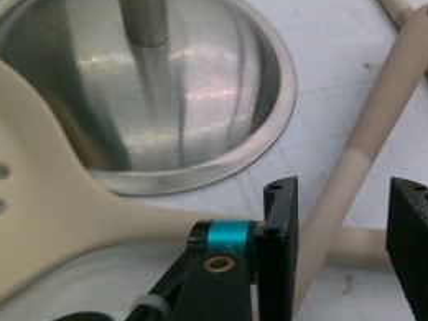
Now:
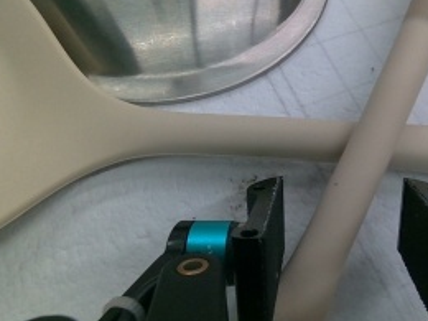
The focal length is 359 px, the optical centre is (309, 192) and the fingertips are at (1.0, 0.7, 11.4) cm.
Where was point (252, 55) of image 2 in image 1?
[226, 158]
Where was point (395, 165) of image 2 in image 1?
[332, 258]
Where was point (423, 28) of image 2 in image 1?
[357, 157]
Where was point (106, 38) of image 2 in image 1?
[106, 139]
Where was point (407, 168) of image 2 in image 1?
[341, 260]
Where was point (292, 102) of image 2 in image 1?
[254, 200]
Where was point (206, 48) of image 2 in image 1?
[189, 151]
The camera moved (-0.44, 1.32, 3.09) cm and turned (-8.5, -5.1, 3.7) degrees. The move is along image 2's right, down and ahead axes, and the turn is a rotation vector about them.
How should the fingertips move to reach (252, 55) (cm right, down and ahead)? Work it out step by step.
Match in image 1: (226, 158)
Lens distortion: small
Without the rotation = (226, 158) rotated by (8.5, 5.1, -3.7) degrees = (254, 109)
Parallax in y = 109 - 55 = 54 px
Pixels from centre = 109 - 192 = -83 px
Depth = (focal length × move down - pixels from centre × move ahead) / parallax = (359 × 1.32 - (-83) × 3.09) / 54 = (473.88 - (-256.47)) / 54 = 730.35 / 54 = 13.5 cm
Right of the camera = (x - centre x) × depth / focal length = (252 - 309) × 13.5 / 359 = -2.1 cm
Down from the camera = (y - centre y) × depth / focal length = (55 - 192) × 13.5 / 359 = -5.2 cm
Offset = (right, down, depth) - fingertips = (-2.1, -5.2, 13.5) - (1.0, 0.7, 11.4) = (-3.1, -5.9, 2.1) cm
If I closed now, would that point be between the fingertips? no
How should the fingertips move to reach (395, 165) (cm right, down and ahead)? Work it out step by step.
Match in image 1: (332, 258)
Lens distortion: small
Without the rotation = (332, 258) rotated by (8.5, 5.1, -3.7) degrees = (366, 202)
Parallax in y = 202 - 165 = 37 px
Pixels from centre = 202 - 192 = 10 px
Depth = (focal length × move down - pixels from centre × move ahead) / parallax = (359 × 1.32 - 10 × 3.09) / 37 = (473.88 - 30.9) / 37 = 442.98 / 37 = 12.0 cm
Right of the camera = (x - centre x) × depth / focal length = (395 - 309) × 12.0 / 359 = 2.9 cm
Down from the camera = (y - centre y) × depth / focal length = (165 - 192) × 12.0 / 359 = -0.9 cm
Offset = (right, down, depth) - fingertips = (2.9, -0.9, 12.0) - (1.0, 0.7, 11.4) = (1.9, -1.6, 0.6) cm
If I closed now, would that point be between the fingertips? maybe
